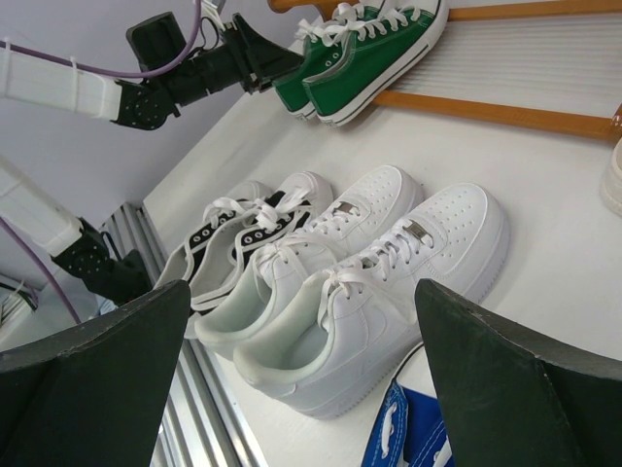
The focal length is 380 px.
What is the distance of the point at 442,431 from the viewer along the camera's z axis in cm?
27.0

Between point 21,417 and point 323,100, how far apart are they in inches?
20.74

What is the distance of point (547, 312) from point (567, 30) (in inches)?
14.04

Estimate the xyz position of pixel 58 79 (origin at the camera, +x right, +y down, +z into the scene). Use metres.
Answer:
(-0.311, -0.194, 0.465)

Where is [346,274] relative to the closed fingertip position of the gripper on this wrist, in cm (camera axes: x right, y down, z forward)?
(3.2, 1.0, 15.8)

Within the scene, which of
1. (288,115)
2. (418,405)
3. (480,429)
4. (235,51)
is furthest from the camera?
(288,115)

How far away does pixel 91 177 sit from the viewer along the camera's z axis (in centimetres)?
83.6

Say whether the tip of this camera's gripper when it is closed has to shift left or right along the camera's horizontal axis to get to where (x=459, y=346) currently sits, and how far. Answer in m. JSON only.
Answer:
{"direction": "right", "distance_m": 0.046}

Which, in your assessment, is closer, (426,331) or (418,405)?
(426,331)

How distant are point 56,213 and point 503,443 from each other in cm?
61.0

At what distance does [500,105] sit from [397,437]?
0.364 metres

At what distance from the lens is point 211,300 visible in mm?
434

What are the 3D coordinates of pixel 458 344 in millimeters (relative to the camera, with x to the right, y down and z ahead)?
(42, 31, 109)

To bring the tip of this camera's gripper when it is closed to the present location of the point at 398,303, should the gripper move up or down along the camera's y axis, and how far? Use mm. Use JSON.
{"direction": "down", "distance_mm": 34}

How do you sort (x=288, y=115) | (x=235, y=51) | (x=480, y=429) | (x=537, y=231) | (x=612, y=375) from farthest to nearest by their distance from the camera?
1. (x=288, y=115)
2. (x=235, y=51)
3. (x=537, y=231)
4. (x=480, y=429)
5. (x=612, y=375)

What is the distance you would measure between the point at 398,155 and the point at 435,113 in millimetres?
75

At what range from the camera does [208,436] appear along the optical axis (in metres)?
0.431

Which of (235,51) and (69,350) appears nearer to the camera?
(69,350)

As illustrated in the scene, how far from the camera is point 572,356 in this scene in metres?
0.078

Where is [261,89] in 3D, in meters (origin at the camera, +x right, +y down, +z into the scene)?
(-0.078, -0.234, 0.606)

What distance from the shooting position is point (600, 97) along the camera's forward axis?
1.263 feet

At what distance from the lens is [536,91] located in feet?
1.411

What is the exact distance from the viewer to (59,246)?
543 mm

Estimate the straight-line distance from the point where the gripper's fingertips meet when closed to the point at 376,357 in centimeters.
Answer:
20.1

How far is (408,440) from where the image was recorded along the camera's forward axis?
0.920 ft

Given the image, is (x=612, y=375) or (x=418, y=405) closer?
(x=612, y=375)

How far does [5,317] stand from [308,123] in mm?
842
